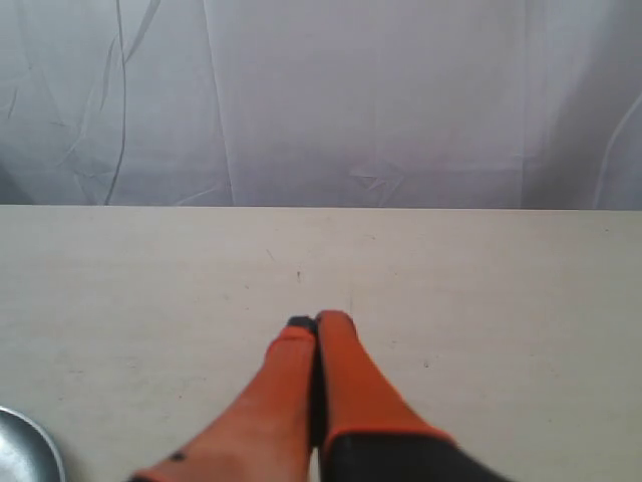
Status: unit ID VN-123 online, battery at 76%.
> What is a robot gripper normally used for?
It is used to grasp, hold and move objects.
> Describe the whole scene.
A mostly bare, pale surface with a few small marks stretches across the view, with a creased greyish sheet hanging behind it. A gripper reaches in from the bottom, and part of a round, silvery metal object shows at the lower left.
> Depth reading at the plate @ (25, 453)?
about 344 millimeters
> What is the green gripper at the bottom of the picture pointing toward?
The gripper is orange and black, not green; it points toward the pale surface.
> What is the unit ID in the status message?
The unit ID is VN-123.
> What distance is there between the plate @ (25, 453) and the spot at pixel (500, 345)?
about 373 millimeters
